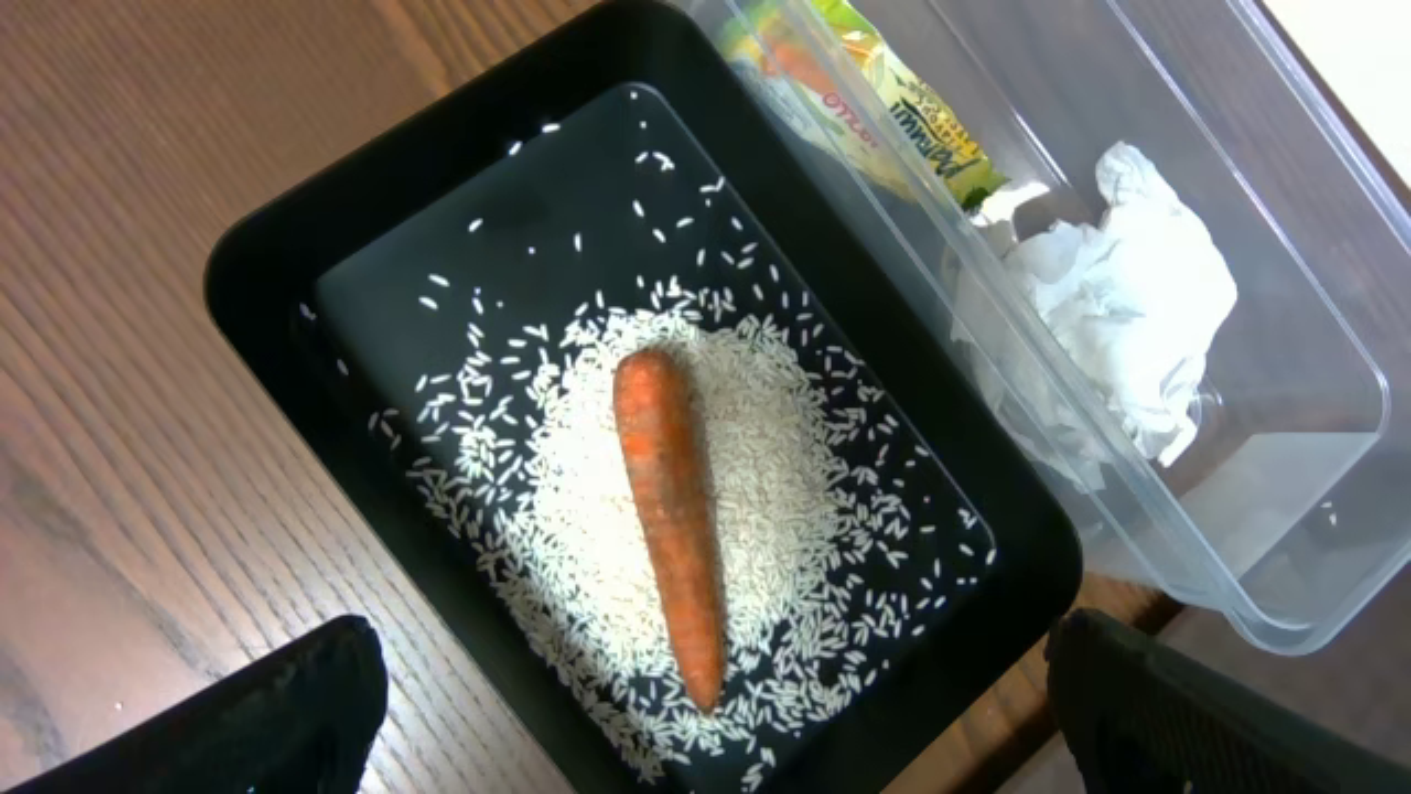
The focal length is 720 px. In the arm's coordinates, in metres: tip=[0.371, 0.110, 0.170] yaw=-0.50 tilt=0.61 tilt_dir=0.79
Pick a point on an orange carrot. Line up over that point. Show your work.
Orange carrot: at (671, 519)
Spot straight below the gripper: (616, 548)
Offset right in the picture: about 0.018 m
Offset up in the picture: about 0.011 m
Picture right, in the arm's axes = (cos(yaw), sin(yaw)) = (cos(-0.50), sin(-0.50)) = (0.878, -0.479)
Picture up, in the arm's axes = (-sin(yaw), cos(yaw)) = (0.479, 0.878)
Move = offset right * picture right + offset up * picture up = 0.018 * (0.878, -0.479) + 0.011 * (0.479, 0.878) = (0.021, 0.001) m
New position = tip + move = (0.371, 0.110) + (0.021, 0.001) = (0.392, 0.111) m
Distance to move = sqrt(0.021^2 + 0.001^2) = 0.021 m
Already lined up (within 0.02 m)? 0.021 >= 0.02, so no
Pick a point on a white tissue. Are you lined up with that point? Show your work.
White tissue: at (1125, 298)
Spot straight below the gripper: (616, 548)
Offset right in the picture: about 0.194 m
Offset up in the picture: about 0.097 m
Picture right, in the arm's axes = (cos(yaw), sin(yaw)) = (cos(-0.50), sin(-0.50)) = (0.878, -0.479)
Picture up, in the arm's axes = (-sin(yaw), cos(yaw)) = (0.479, 0.878)
Move = offset right * picture right + offset up * picture up = 0.194 * (0.878, -0.479) + 0.097 * (0.479, 0.878) = (0.217, -0.008) m
New position = tip + move = (0.371, 0.110) + (0.217, -0.008) = (0.588, 0.102) m
Distance to move = sqrt(0.217^2 + (-0.008)^2) = 0.217 m
Lined up (within 0.02 m)? 0.217 >= 0.02, so no
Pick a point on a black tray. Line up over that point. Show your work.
Black tray: at (263, 287)
Spot straight below the gripper: (616, 548)
Offset right in the picture: about -0.122 m
Offset up in the picture: about 0.087 m
Picture right, in the arm's axes = (cos(yaw), sin(yaw)) = (cos(-0.50), sin(-0.50)) = (0.878, -0.479)
Picture up, in the arm's axes = (-sin(yaw), cos(yaw)) = (0.479, 0.878)
Move = offset right * picture right + offset up * picture up = -0.122 * (0.878, -0.479) + 0.087 * (0.479, 0.878) = (-0.065, 0.135) m
New position = tip + move = (0.371, 0.110) + (-0.065, 0.135) = (0.306, 0.245) m
Distance to move = sqrt((-0.065)^2 + 0.135^2) = 0.150 m
Already lined up (within 0.02 m)? 0.150 >= 0.02, so no
